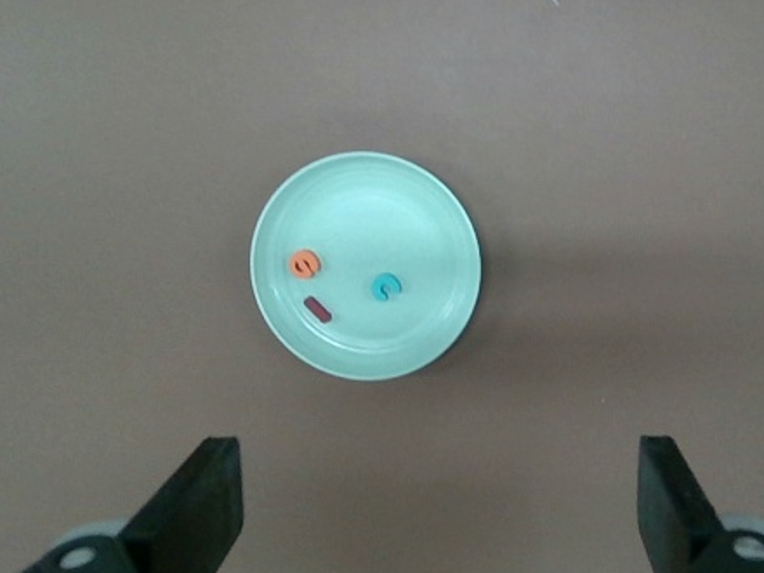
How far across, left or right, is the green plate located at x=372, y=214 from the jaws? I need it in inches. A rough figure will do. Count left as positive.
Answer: 3
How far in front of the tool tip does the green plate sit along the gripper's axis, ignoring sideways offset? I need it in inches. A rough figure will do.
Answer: 17
